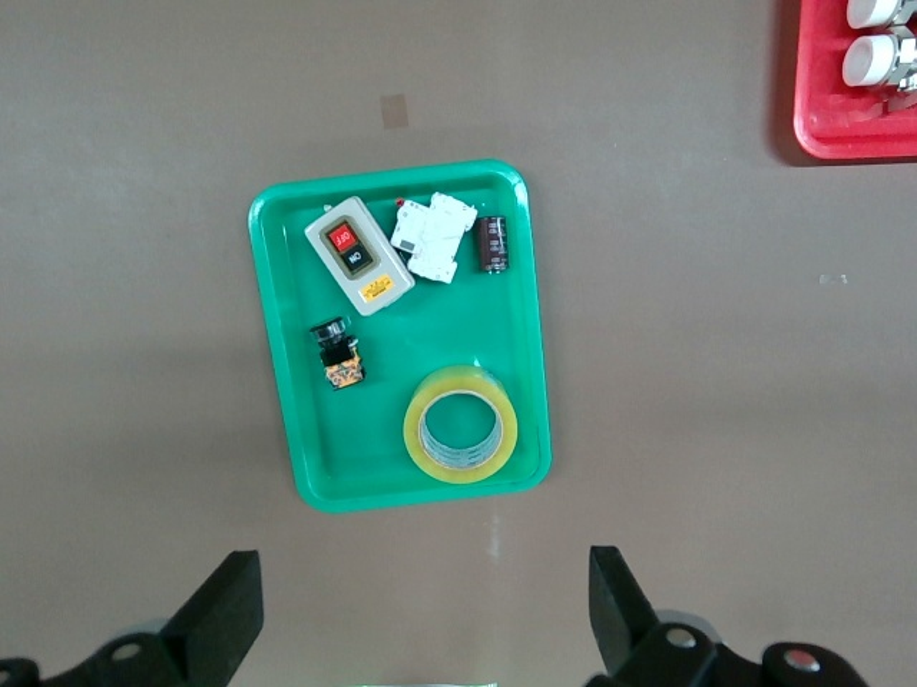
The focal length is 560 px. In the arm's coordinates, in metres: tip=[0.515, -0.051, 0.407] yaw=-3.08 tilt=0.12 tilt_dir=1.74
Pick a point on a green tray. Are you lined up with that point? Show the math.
Green tray: pixel (473, 321)
Spot straight below the gripper: (447, 326)
Offset right in the image: about 0.027 m
Offset up in the image: about 0.004 m
Image right, in the arm's axes = (cos(yaw), sin(yaw)) = (cos(-3.08), sin(-3.08)) = (-0.998, -0.062)
Image up, in the arm's axes = (-sin(yaw), cos(yaw)) = (0.062, -0.998)
Move = offset right * image right + offset up * image up = 0.027 * (-0.998, -0.062) + 0.004 * (0.062, -0.998) = (-0.027, -0.006) m
Goal = tip + move = (0.515, -0.051) + (-0.027, -0.006) = (0.488, -0.057) m
Distance to move = sqrt((-0.027)^2 + (-0.006)^2) = 0.028 m
Lined up (within 0.02 m)? 0.028 >= 0.02, so no
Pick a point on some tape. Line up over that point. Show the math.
Tape: pixel (460, 465)
Spot straight below the gripper: (447, 326)
Offset right in the image: about 0.010 m
Offset up in the image: about -0.134 m
Image right, in the arm's axes = (cos(yaw), sin(yaw)) = (cos(-3.08), sin(-3.08)) = (-0.998, -0.062)
Image up, in the arm's axes = (-sin(yaw), cos(yaw)) = (0.062, -0.998)
Move = offset right * image right + offset up * image up = 0.010 * (-0.998, -0.062) + (-0.134) * (0.062, -0.998) = (-0.018, 0.133) m
Goal = tip + move = (0.515, -0.051) + (-0.018, 0.133) = (0.497, 0.082) m
Distance to move = sqrt((-0.018)^2 + 0.133^2) = 0.134 m
Lined up to begin with (within 0.02 m)? 0.134 >= 0.02, so no
